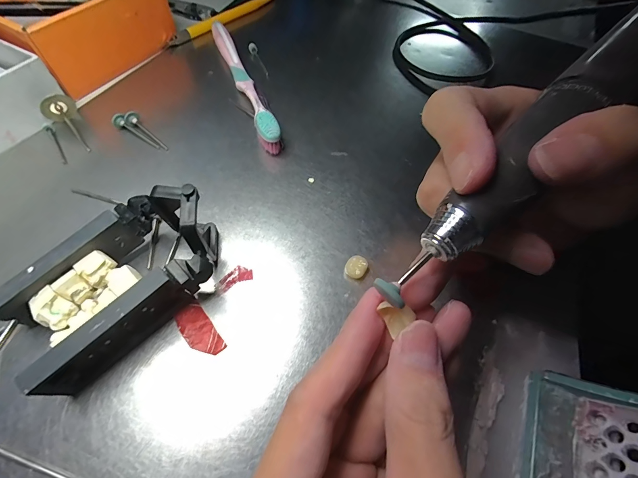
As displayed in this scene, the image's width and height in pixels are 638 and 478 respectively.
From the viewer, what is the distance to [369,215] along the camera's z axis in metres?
0.196

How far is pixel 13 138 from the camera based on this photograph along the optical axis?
218 mm

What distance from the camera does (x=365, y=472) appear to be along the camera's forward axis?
102mm

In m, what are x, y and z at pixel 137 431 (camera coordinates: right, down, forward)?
(-0.076, 0.081, 0.133)

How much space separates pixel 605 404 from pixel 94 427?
215 mm

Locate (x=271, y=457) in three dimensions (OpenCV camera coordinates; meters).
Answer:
(-0.013, 0.058, 0.084)

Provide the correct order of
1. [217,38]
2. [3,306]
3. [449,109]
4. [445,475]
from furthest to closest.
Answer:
[217,38]
[3,306]
[449,109]
[445,475]

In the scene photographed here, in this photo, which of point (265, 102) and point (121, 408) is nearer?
point (121, 408)

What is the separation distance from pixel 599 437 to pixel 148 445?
0.184m

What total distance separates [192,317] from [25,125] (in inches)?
7.68

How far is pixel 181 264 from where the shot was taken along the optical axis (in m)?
0.143

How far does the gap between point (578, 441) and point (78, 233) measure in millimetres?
235

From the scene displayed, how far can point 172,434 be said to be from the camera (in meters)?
0.132

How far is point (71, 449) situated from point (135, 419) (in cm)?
2.4

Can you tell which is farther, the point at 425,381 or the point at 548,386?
the point at 548,386

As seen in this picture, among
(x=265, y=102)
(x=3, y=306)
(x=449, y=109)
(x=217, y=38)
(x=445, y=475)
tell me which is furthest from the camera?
(x=217, y=38)

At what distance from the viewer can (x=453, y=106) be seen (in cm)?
10.9

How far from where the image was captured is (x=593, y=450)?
12.6cm

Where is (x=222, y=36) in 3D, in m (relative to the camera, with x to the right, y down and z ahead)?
(-0.085, -0.179, 0.278)

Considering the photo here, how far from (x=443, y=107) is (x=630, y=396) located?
5.38 inches

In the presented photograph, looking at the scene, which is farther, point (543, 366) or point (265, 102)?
point (265, 102)

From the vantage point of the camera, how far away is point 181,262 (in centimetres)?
14.4

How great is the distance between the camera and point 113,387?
141mm
